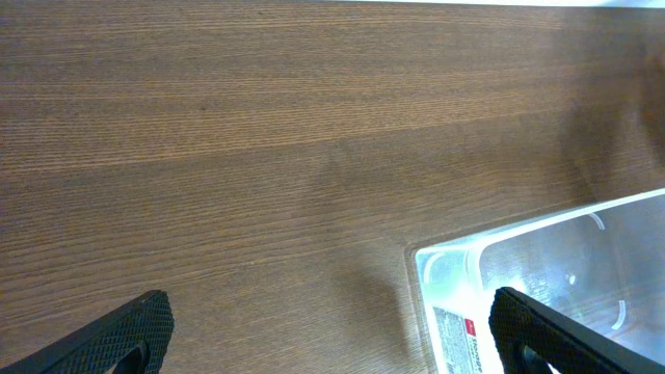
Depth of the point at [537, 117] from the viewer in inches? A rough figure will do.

17

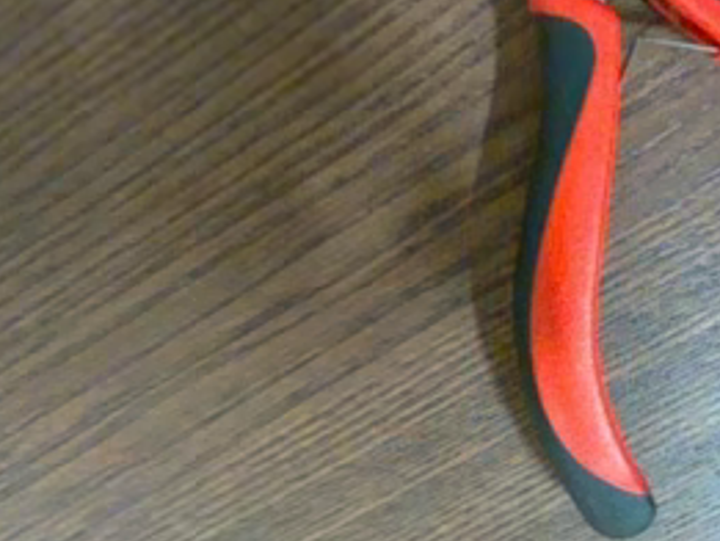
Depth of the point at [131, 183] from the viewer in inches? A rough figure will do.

6

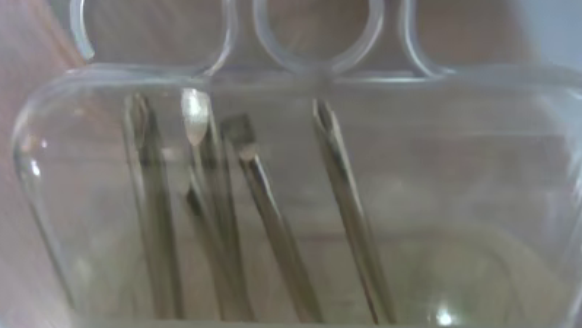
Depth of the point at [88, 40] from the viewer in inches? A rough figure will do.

8

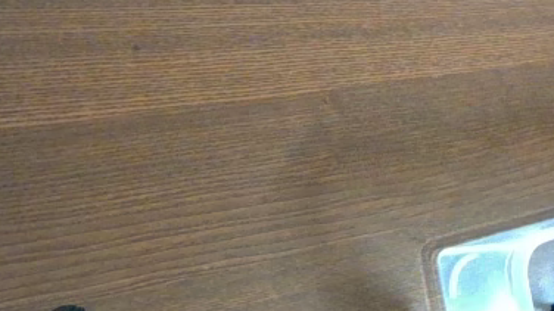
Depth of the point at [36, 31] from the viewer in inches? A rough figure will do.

12

